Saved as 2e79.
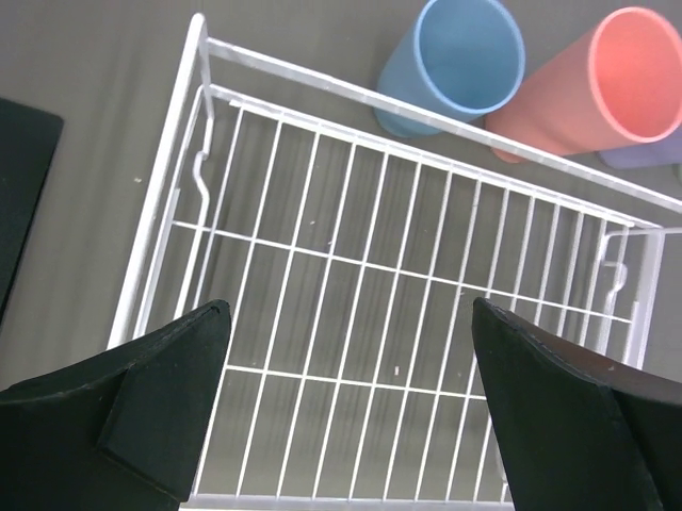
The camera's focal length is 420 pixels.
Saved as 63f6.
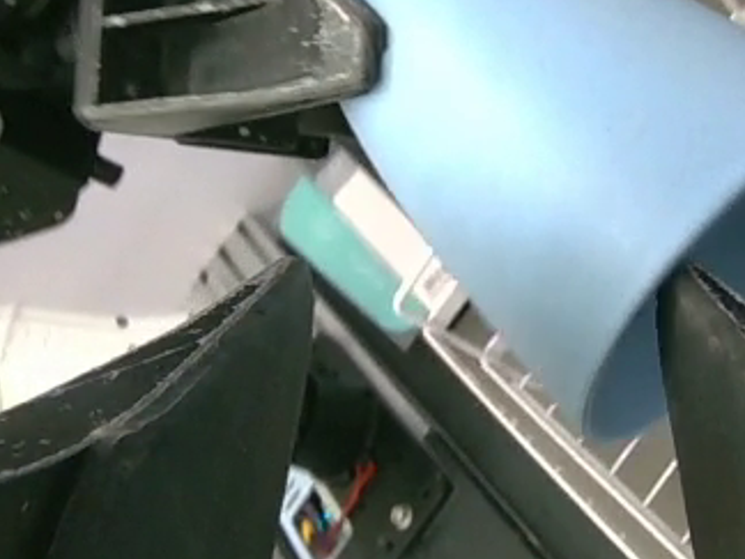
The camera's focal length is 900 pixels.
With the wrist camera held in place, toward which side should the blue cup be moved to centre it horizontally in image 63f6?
Left
